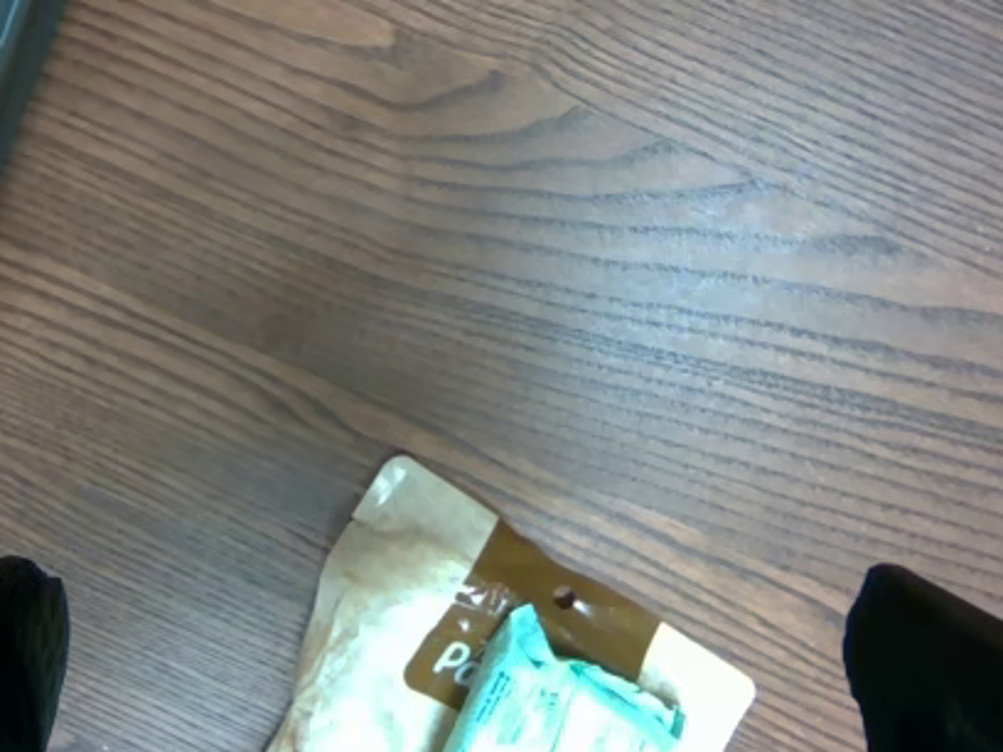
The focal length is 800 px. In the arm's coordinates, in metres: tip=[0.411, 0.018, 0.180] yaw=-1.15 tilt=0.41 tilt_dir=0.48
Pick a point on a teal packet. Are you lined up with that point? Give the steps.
Teal packet: at (556, 713)
Going straight down, the gripper lands at: (450, 398)
Offset right in the picture ≈ 0.034 m
Offset up in the picture ≈ -0.094 m
Picture right, in the arm's axes = (cos(yaw), sin(yaw)) = (cos(-1.15), sin(-1.15)) = (0.408, -0.913)
Picture up, in the arm's axes = (-sin(yaw), cos(yaw)) = (0.913, 0.408)
Move = offset right * picture right + offset up * picture up = 0.034 * (0.408, -0.913) + (-0.094) * (0.913, 0.408) = (-0.072, -0.069) m
Target = tip + move = (0.411, 0.018) + (-0.072, -0.069) = (0.339, -0.051) m
Length of the move = sqrt((-0.072)^2 + (-0.069)^2) = 0.100 m
Lined up (within 0.02 m)? 0.100 >= 0.02, so no
